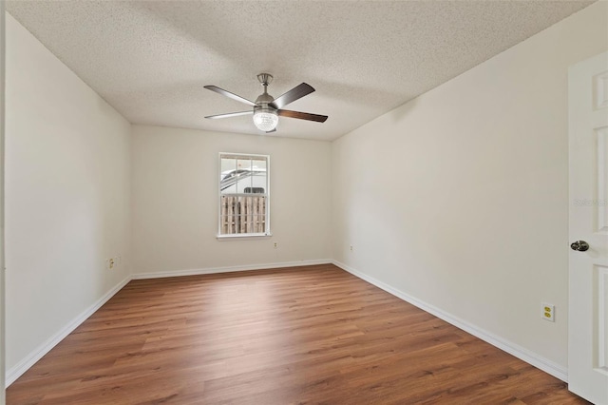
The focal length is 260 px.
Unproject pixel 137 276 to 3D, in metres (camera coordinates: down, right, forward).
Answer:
(1.20, -2.71, 4.17)

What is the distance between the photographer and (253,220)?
4.93 meters

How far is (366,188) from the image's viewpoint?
4145mm

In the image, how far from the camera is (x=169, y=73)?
8.31 ft

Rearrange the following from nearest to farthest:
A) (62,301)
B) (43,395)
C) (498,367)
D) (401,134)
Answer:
(43,395) → (498,367) → (62,301) → (401,134)

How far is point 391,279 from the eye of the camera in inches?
139

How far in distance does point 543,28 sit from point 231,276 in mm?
4608

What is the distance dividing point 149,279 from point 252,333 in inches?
102

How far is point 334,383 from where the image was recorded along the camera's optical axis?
5.74ft

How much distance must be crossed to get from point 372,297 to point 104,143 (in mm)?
3934

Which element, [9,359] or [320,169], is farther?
[320,169]

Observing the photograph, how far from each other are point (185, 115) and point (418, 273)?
3812 mm

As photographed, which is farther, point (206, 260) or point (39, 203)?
point (206, 260)

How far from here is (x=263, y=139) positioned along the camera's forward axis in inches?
192

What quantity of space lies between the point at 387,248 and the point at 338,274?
3.80 feet

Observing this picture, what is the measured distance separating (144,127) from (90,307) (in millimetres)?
2767

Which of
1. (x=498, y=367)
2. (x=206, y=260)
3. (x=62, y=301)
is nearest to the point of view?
(x=498, y=367)

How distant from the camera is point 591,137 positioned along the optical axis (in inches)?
63.6

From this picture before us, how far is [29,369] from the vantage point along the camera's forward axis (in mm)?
1881

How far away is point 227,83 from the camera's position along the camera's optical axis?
273cm

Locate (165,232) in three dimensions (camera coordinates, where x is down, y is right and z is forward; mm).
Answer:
(503, -2323, 4309)

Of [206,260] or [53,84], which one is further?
[206,260]

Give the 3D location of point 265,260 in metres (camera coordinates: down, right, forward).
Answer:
(1.09, -0.73, 4.86)
